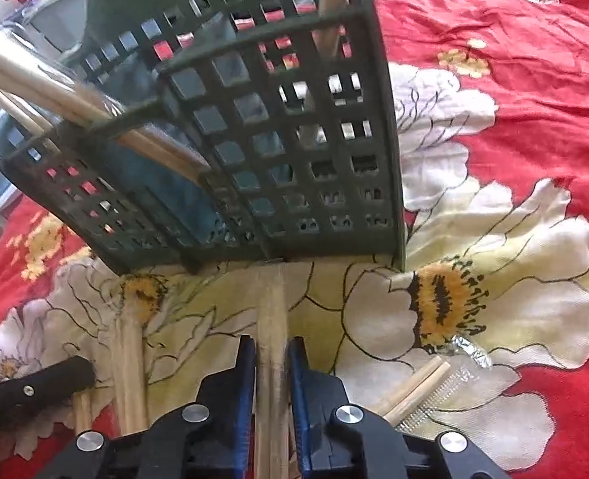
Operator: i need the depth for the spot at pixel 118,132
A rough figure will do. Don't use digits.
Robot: one hundred five millimetres
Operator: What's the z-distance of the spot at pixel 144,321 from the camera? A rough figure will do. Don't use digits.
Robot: one hundred fifty-six millimetres
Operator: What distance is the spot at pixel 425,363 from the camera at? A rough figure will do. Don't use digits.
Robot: one hundred eleven millimetres
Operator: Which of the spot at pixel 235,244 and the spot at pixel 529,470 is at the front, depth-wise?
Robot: the spot at pixel 529,470
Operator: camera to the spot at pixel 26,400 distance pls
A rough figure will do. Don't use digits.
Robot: one hundred twenty millimetres
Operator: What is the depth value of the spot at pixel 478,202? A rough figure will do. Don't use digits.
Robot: one hundred thirty-nine millimetres
